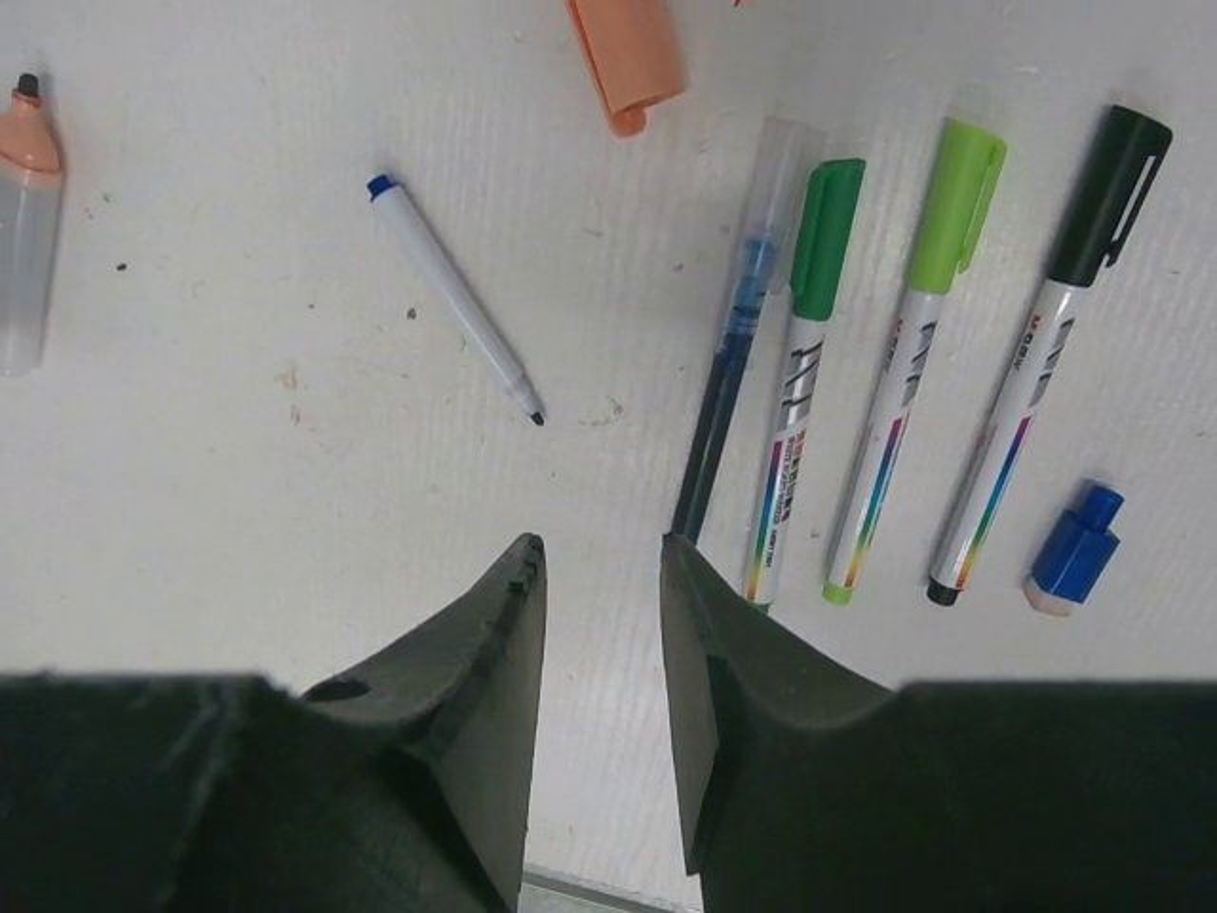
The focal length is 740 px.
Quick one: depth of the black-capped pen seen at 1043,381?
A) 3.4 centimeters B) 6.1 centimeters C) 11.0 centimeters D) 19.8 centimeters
D) 19.8 centimeters
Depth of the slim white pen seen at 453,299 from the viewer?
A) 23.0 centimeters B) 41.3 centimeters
A) 23.0 centimeters
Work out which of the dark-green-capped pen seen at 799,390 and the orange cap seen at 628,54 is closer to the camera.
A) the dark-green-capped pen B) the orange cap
B) the orange cap
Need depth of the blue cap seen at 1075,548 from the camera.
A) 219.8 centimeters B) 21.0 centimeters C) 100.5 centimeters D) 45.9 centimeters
B) 21.0 centimeters
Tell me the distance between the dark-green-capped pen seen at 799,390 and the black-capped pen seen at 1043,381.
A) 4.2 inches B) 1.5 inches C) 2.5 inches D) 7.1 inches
C) 2.5 inches
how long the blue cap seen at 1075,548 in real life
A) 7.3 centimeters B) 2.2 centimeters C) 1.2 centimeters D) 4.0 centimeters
D) 4.0 centimeters
